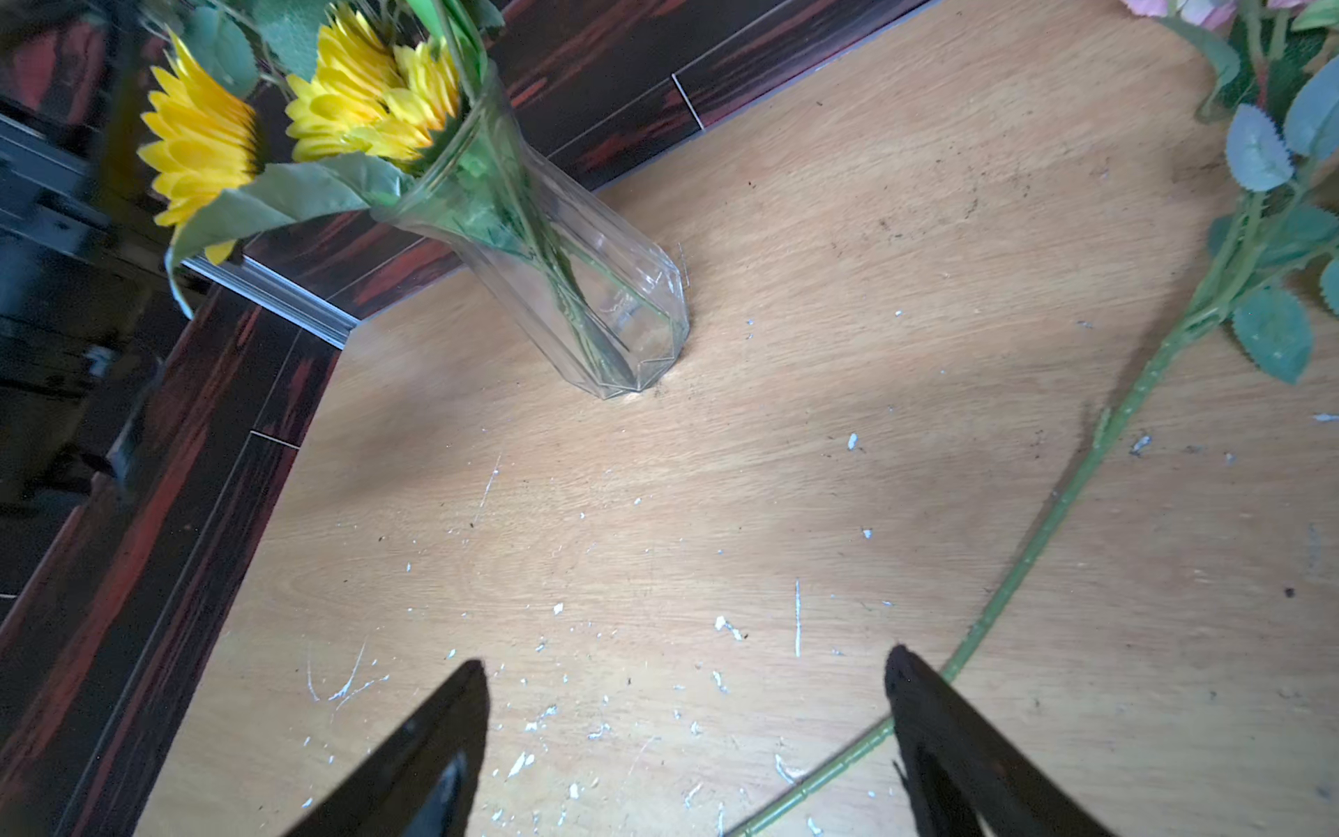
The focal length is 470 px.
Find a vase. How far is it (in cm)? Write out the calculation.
Position in the image: (583, 280)
Edge pixels: (442, 148), (680, 350)
Span in the image = sqrt((680 - 442)^2 + (350 - 148)^2) = 312 px
Real span ≈ 17.6 cm
Distance = focal length * real span / span in the image = 470 * 17.6 / 312 = 26.5 cm
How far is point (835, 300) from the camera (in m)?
0.288
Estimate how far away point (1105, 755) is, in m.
0.157
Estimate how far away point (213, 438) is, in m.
0.650
